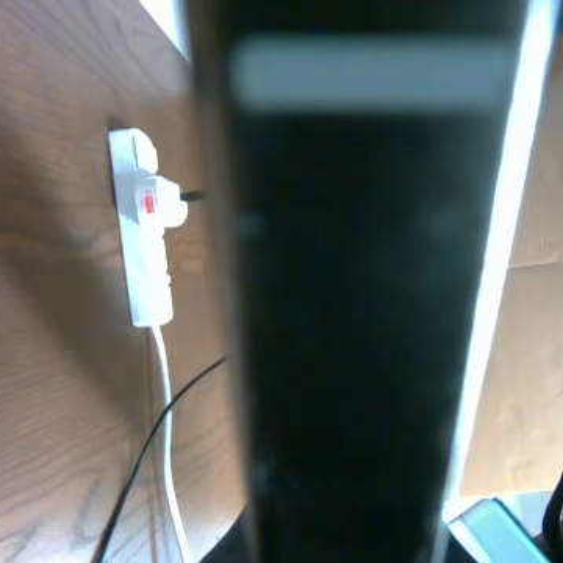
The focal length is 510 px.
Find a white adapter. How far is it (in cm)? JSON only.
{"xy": [146, 194], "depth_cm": 50.6}
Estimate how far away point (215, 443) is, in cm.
74.5
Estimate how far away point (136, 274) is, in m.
0.53
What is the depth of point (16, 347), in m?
0.35
